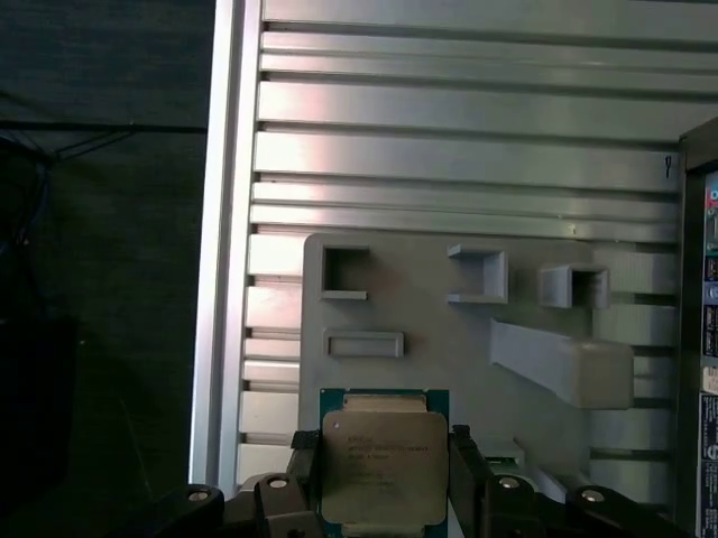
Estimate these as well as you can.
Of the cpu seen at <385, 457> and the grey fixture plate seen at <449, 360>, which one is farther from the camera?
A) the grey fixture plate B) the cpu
A
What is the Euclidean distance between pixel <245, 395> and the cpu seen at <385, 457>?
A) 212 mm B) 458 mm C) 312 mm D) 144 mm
A
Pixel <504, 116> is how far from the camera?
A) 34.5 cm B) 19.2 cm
A
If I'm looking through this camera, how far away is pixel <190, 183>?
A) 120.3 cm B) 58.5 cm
A
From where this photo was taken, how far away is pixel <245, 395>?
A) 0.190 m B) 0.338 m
B
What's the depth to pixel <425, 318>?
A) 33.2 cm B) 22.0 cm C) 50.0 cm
A
